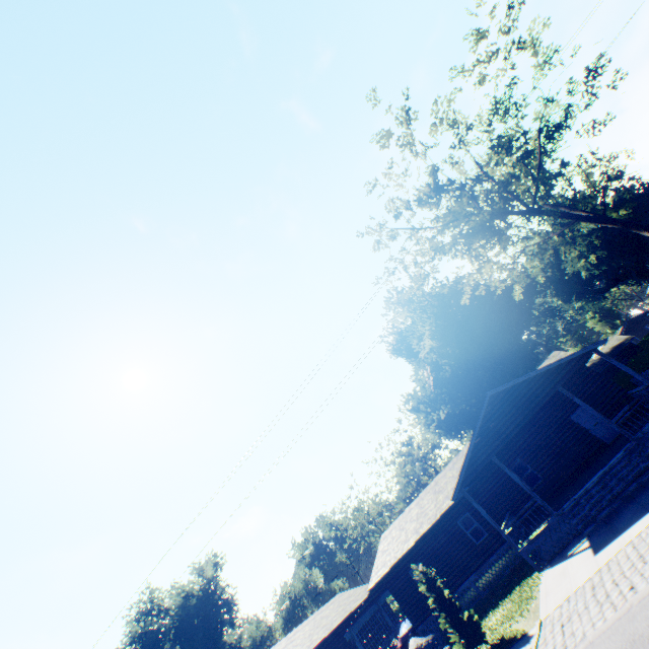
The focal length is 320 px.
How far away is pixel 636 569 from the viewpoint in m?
8.95

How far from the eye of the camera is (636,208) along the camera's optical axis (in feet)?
159

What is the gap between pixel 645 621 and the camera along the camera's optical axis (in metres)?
7.21

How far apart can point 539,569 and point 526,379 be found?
8.89 m

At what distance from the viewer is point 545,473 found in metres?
20.0

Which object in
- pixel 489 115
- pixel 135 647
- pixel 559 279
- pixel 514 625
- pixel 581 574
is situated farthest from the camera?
pixel 135 647

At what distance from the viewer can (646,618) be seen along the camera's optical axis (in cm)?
727

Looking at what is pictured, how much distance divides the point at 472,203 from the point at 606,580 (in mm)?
17685

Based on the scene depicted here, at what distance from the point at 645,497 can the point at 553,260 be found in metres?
51.6

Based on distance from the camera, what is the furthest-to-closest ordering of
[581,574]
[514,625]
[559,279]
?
[559,279] → [514,625] → [581,574]

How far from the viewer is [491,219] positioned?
1866cm

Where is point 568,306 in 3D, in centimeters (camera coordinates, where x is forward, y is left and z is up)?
(5656, -4251, 309)

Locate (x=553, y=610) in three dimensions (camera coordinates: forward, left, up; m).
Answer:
(11.18, -7.88, -9.87)

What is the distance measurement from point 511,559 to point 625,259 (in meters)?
45.3

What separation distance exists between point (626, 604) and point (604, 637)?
100 centimetres

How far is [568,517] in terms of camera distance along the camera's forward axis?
14.8 meters

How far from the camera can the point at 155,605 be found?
215ft

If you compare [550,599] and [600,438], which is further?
[600,438]

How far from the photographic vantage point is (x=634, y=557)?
9.55 m

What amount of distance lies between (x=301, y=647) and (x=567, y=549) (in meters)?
21.8

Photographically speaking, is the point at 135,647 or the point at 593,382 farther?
the point at 135,647

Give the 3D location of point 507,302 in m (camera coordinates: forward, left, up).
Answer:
(46.88, -26.44, 3.15)

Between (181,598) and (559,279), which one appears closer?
(559,279)
